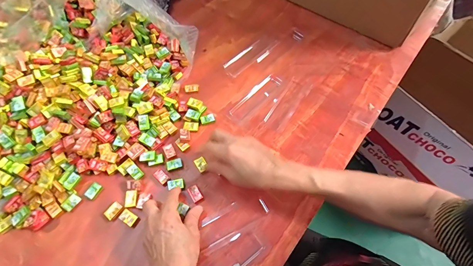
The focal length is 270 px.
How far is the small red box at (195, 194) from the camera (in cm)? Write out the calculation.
Opposite edges: (190, 186), (199, 201)
Physical span ~ 2.7 cm
Span in pixels = sqrt((199 - 190)**2 + (201 - 186)**2) = 17 px
Depth = focal length * physical span / span in pixels = 270 * 2.7 / 17 = 42.9 cm
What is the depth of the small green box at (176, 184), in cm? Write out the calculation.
Opposite edges: (167, 185), (184, 183)
Physical span ~ 2.9 cm
Span in pixels = sqrt((184 - 167)**2 + (185 - 183)**2) = 17 px
Depth = focal length * physical span / span in pixels = 270 * 2.9 / 17 = 46.1 cm
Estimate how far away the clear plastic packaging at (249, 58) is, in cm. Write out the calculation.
Opposite edges: (226, 73), (275, 39)
Physical span ~ 12.4 cm
Span in pixels = sqrt((275 - 226)**2 + (73 - 39)**2) = 60 px
Depth = focal length * physical span / span in pixels = 270 * 12.4 / 60 = 55.8 cm
